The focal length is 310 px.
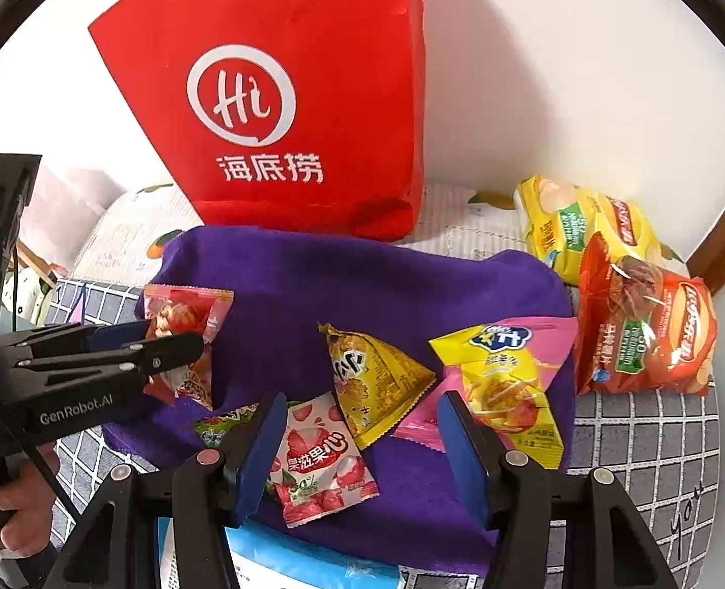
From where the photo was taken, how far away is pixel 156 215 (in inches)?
14.10

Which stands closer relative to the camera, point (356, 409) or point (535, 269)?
point (356, 409)

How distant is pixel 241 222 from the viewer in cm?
28.7

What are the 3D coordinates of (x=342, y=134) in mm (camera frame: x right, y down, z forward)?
(-13, -104, 185)

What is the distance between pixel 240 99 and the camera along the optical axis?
166 millimetres

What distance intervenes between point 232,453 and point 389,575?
0.374 ft

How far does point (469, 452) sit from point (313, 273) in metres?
0.20

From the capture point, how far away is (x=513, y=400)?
14.3cm

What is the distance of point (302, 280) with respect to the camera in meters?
0.26

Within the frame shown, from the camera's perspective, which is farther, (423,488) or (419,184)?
(419,184)

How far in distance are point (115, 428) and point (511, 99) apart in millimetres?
450

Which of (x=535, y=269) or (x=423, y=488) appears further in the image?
(x=535, y=269)

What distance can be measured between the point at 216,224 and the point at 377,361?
234 millimetres

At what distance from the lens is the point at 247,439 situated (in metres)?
0.08

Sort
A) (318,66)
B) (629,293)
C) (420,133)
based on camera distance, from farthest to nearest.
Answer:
(420,133) → (629,293) → (318,66)

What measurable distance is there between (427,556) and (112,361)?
0.19 meters

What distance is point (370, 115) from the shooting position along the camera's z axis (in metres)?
0.17

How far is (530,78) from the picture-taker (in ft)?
0.68

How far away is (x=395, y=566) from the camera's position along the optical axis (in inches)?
4.83

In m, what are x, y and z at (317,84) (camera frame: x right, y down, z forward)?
(-0.026, -0.124, 0.154)

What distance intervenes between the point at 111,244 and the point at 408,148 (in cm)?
42.4

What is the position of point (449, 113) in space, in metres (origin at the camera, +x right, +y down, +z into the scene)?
(0.085, -0.180, 0.265)

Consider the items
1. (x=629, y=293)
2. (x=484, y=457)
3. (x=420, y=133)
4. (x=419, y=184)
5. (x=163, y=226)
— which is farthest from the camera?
(x=163, y=226)
